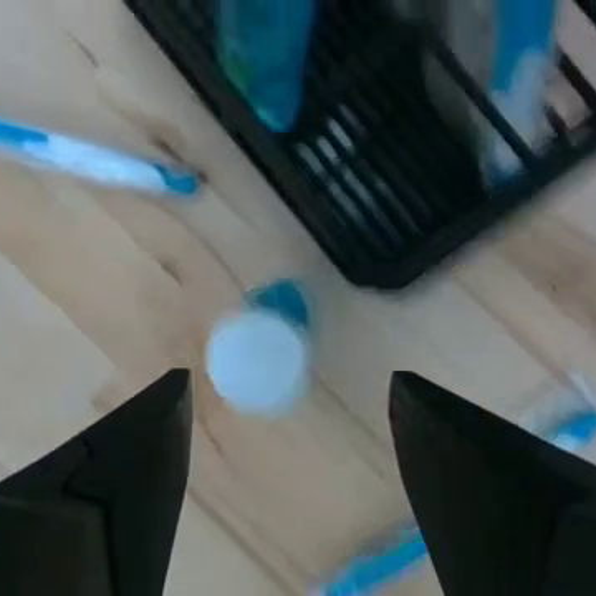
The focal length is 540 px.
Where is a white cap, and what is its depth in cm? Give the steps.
Position in the image: (257, 346)
Edges: (257, 310), (257, 414)
Span in pixels = 414 − 310 = 104 px
Actual span ≈ 2.3 cm
Depth = focal length × actual span ÷ span in pixels = 540 × 2.3 ÷ 104 = 11.9 cm
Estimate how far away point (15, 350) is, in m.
0.228
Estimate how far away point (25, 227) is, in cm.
22.3
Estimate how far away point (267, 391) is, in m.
0.118
